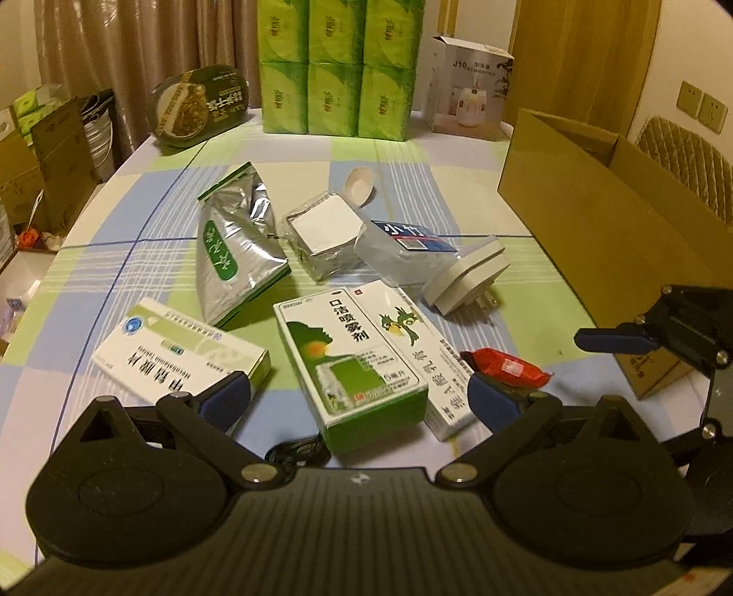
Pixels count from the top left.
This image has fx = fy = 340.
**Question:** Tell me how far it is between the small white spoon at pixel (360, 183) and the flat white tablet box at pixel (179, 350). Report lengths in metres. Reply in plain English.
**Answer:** The distance of the small white spoon at pixel (360, 183) from the flat white tablet box at pixel (179, 350) is about 0.285 m.

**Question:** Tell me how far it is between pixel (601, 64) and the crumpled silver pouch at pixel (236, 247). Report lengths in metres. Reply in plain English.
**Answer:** The distance of pixel (601, 64) from the crumpled silver pouch at pixel (236, 247) is about 0.975 m.

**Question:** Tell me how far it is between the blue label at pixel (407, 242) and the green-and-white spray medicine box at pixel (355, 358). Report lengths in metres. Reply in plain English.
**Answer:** The distance of the blue label at pixel (407, 242) from the green-and-white spray medicine box at pixel (355, 358) is about 0.112 m.

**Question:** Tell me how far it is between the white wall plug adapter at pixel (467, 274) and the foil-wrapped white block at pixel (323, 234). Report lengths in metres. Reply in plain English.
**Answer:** The distance of the white wall plug adapter at pixel (467, 274) from the foil-wrapped white block at pixel (323, 234) is about 0.133 m.

